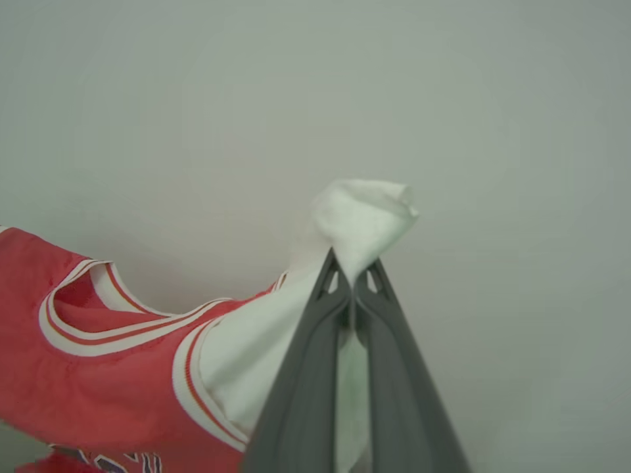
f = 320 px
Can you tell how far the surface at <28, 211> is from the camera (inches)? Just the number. 15.6
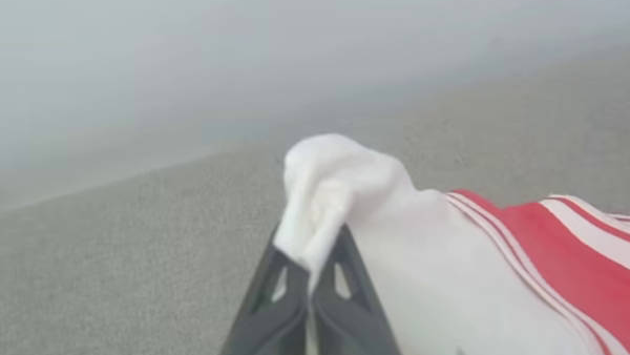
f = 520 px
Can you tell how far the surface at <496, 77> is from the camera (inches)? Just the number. 26.4
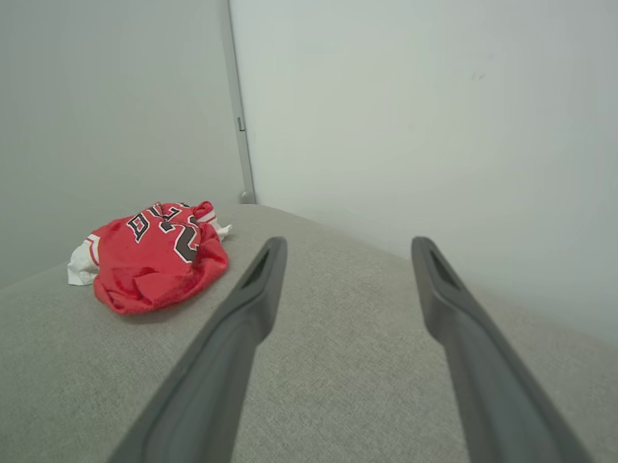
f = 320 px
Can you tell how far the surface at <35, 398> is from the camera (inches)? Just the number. 11.4
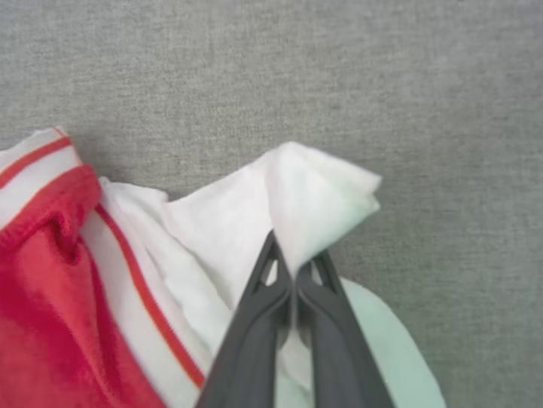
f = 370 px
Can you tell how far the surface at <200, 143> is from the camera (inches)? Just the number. 5.5
